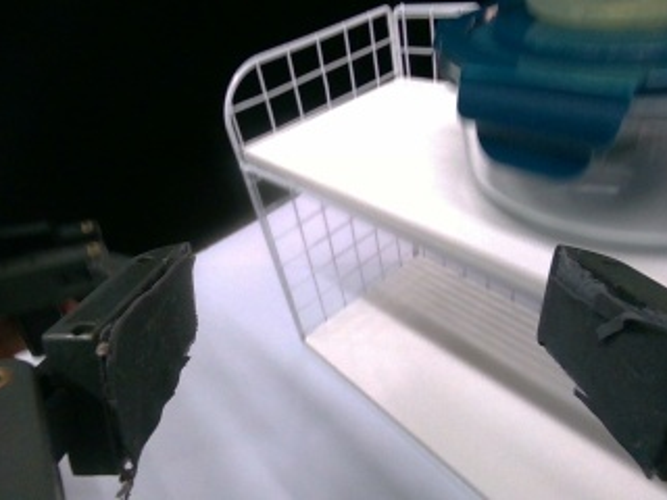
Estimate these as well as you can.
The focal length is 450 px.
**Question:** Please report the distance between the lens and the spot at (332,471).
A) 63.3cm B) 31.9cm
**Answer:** B

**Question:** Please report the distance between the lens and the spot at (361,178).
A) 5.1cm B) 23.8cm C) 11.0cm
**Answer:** B

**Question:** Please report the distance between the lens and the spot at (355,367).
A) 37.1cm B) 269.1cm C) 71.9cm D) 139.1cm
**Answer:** A

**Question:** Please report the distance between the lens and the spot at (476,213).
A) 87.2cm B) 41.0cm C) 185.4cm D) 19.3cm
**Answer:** D

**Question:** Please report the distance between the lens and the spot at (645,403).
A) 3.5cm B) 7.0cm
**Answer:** B

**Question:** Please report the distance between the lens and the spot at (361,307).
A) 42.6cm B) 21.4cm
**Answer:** A

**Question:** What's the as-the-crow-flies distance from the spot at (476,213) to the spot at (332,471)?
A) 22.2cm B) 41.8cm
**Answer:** A

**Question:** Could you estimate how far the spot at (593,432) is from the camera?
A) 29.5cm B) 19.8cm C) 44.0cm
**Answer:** A

